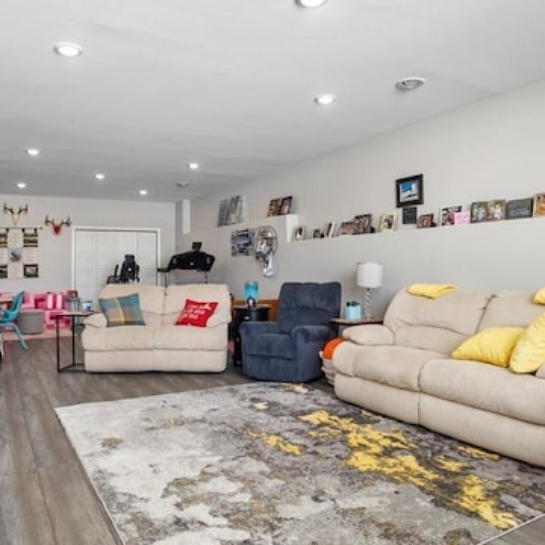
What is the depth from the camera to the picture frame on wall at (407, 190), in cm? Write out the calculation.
Edges: (409, 175), (409, 206)
Actual size parallel to the image plane ≈ 29.9 cm
Apparent size = 206 − 175 = 31 px
Focal length ≈ 500 px
Depth = focal length × actual size ÷ apparent size = 500 × 29.9 ÷ 31 = 482.3 cm
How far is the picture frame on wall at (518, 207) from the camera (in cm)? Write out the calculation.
Edges: (504, 209), (533, 207)
Actual size parallel to the image plane ≈ 23.0 cm
Apparent size = √((533 − 504)² + (209 − 207)²) = 29 px
Depth = focal length × actual size ÷ apparent size = 500 × 23.0 ÷ 29 = 396.6 cm
